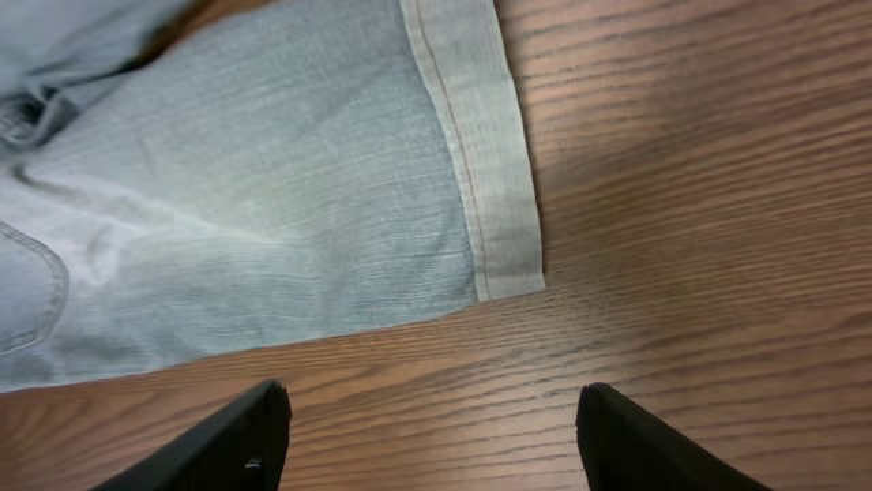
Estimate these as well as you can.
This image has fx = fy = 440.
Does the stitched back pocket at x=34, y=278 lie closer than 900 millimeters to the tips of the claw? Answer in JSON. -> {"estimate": true}
